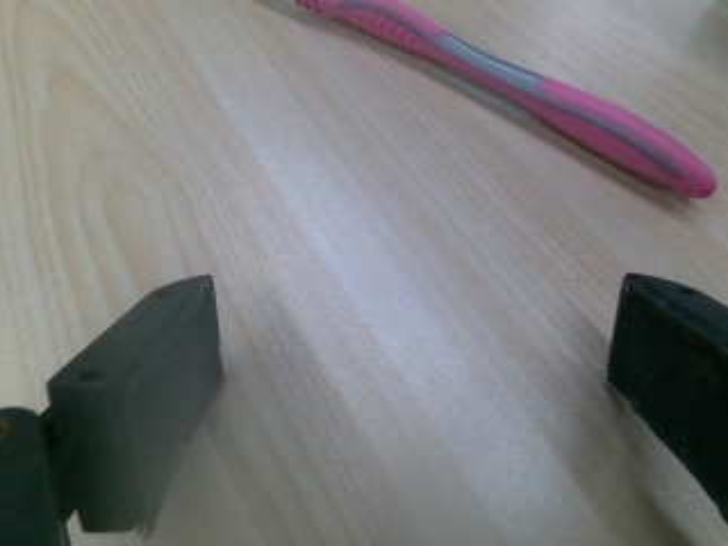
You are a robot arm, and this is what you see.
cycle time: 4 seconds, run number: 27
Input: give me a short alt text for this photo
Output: gripper jaws near a pink and grey handle
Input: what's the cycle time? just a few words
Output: 4 seconds
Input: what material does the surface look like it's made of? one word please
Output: wood
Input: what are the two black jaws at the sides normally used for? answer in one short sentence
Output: they're used for gripping and picking things up.
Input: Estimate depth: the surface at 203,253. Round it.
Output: The estimated depth of the surface at 203,253 from the camera is 12 centimetres.
